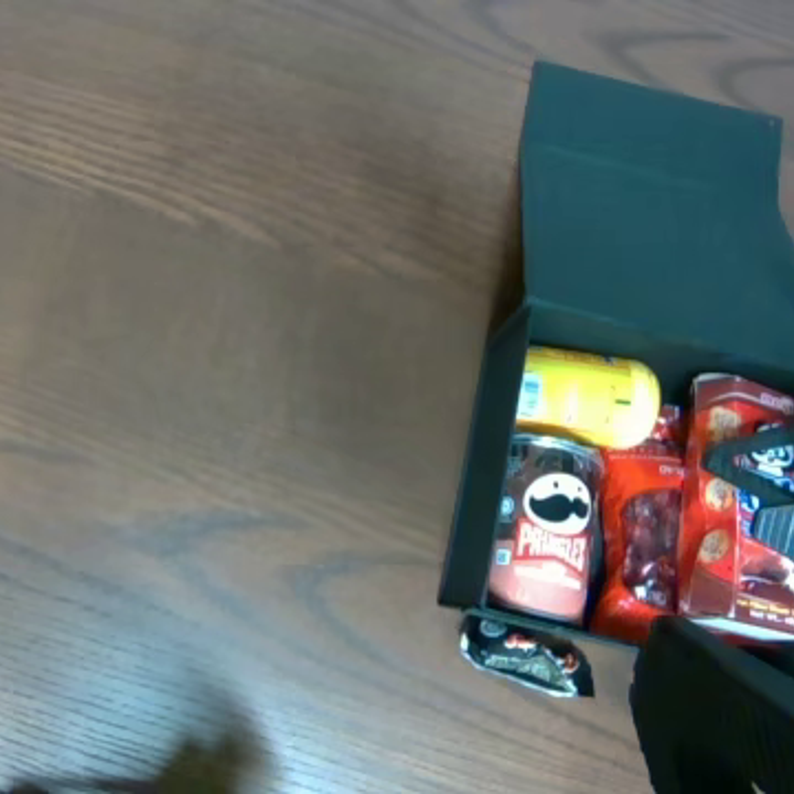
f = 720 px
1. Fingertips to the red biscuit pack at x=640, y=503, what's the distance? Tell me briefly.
Right now, the red biscuit pack at x=640, y=503 is 41.4 centimeters from the gripper tips.
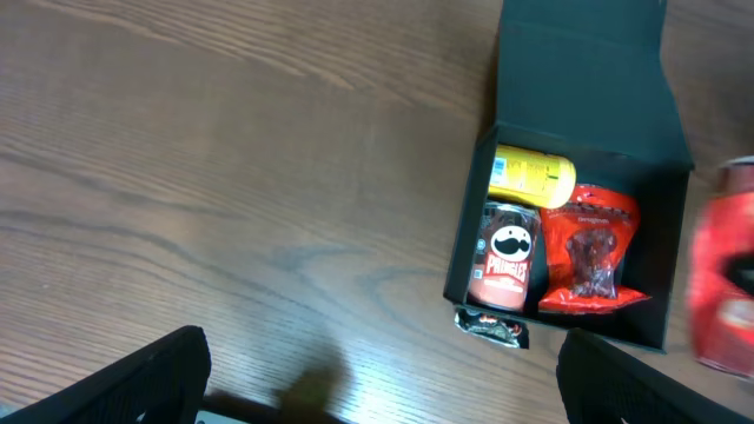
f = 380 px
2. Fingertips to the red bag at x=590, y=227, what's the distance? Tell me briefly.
Right now, the red bag at x=590, y=227 is 38.1 centimeters from the gripper tips.
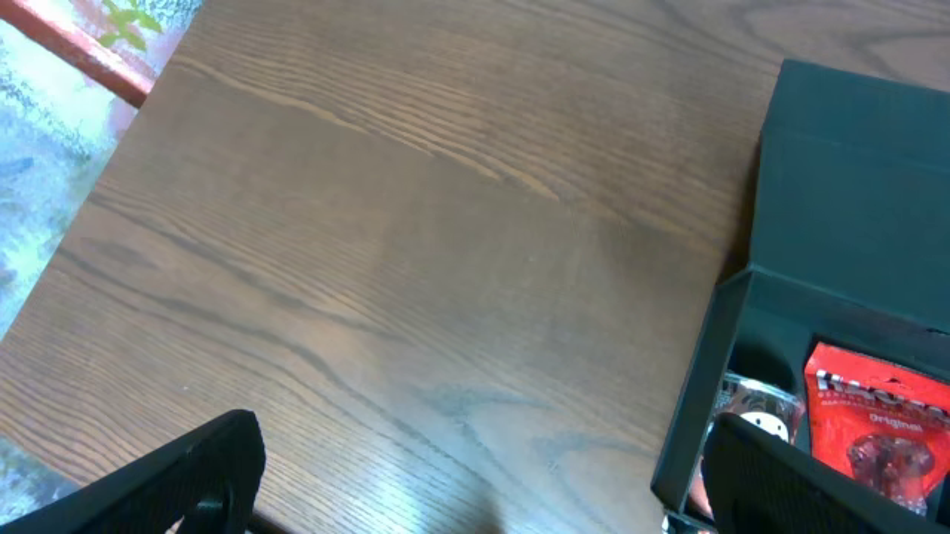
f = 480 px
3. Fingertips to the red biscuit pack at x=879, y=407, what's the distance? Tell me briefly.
Right now, the red biscuit pack at x=879, y=407 is 40.3 centimeters from the gripper tips.
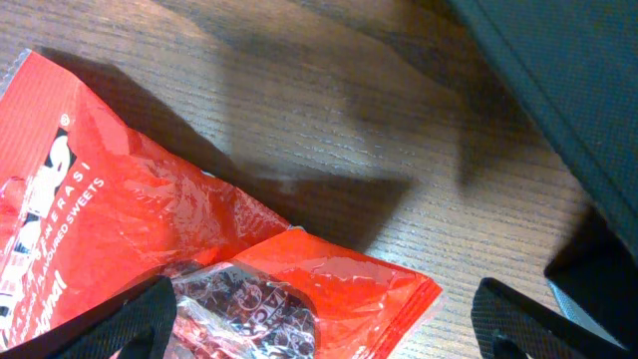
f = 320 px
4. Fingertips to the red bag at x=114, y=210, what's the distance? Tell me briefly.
Right now, the red bag at x=114, y=210 is 6.8 centimeters from the gripper tips.
